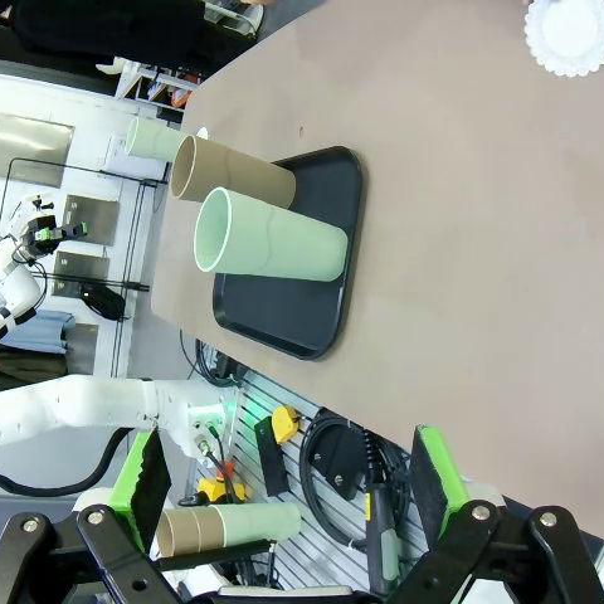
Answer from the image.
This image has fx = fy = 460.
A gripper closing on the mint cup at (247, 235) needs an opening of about 2.9 inches.
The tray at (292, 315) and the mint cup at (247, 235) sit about 7.6 inches from each other.
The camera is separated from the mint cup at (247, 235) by 16.9 inches.
